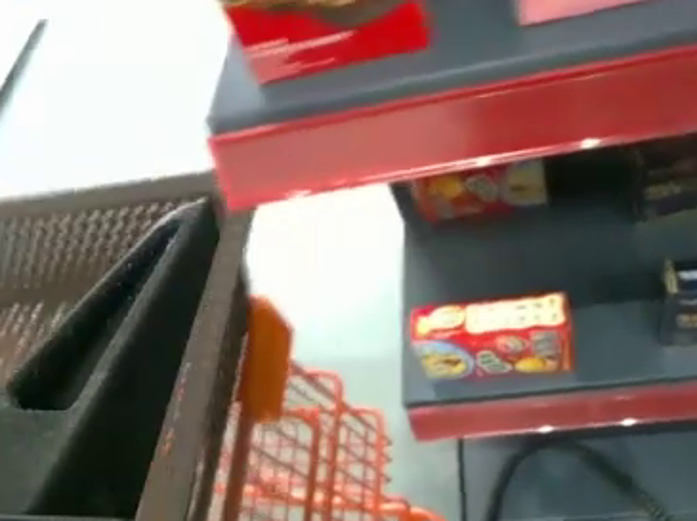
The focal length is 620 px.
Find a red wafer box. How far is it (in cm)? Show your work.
Position in the image: (501, 338)
Edges: (413, 344), (571, 331)
Span in the image = sqrt((571 - 413)^2 + (344 - 331)^2) = 159 px
Physical span ≈ 15.8 cm
Distance = focal length * physical span / span in the image = 620 * 15.8 / 159 = 61.6 cm
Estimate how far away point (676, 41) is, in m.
0.272
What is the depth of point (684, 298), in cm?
56.3
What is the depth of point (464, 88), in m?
0.289
